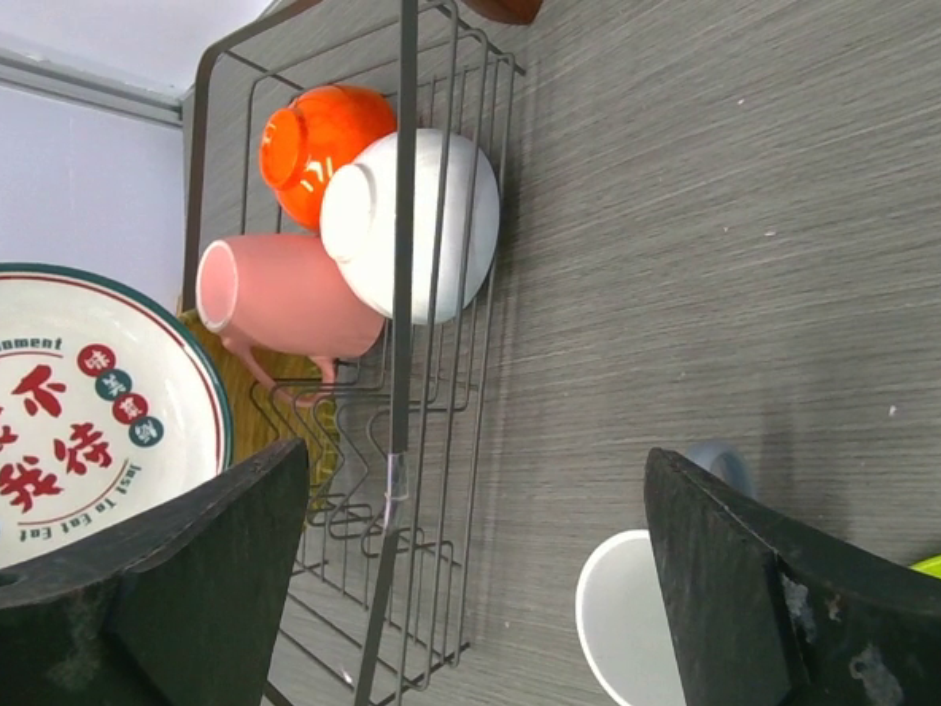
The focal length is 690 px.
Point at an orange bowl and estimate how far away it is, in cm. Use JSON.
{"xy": [325, 128], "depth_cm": 44.5}
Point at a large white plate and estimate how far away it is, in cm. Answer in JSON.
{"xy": [19, 406], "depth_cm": 35.3}
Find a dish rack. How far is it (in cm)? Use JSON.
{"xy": [375, 605], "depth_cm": 33.8}
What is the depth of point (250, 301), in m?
0.414
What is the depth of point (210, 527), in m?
0.097
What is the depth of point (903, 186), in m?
0.265
